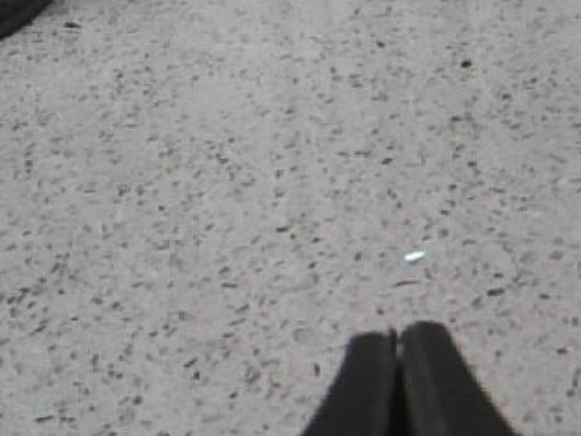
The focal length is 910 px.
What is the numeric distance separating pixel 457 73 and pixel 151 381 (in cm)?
11.3

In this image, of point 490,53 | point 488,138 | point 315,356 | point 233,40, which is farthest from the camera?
point 233,40

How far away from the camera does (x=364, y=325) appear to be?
0.580 ft

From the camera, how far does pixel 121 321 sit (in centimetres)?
19.1

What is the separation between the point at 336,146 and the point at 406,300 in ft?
0.180

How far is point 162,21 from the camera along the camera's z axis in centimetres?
28.6

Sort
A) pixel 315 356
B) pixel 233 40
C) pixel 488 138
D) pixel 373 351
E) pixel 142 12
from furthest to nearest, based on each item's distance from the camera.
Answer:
pixel 142 12 → pixel 233 40 → pixel 488 138 → pixel 315 356 → pixel 373 351

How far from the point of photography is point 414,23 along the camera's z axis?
25.8cm

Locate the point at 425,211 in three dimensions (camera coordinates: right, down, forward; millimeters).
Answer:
(29, -1, 197)

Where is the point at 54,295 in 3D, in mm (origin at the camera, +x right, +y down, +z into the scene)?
(-48, 16, 201)

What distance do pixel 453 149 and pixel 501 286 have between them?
4.5 cm

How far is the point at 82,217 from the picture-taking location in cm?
21.9

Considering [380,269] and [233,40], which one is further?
[233,40]

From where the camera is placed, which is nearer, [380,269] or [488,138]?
[380,269]

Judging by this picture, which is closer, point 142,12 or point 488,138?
point 488,138

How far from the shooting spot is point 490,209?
0.194 m

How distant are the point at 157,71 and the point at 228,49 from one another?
0.021 metres

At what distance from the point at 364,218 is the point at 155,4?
13.2 cm

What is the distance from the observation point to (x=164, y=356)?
0.594ft

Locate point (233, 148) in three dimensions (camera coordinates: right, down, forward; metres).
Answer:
(-0.014, -0.017, 0.229)

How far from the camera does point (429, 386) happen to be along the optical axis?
96 mm

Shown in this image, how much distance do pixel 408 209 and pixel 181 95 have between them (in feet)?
0.269

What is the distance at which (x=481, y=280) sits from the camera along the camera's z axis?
0.588 feet
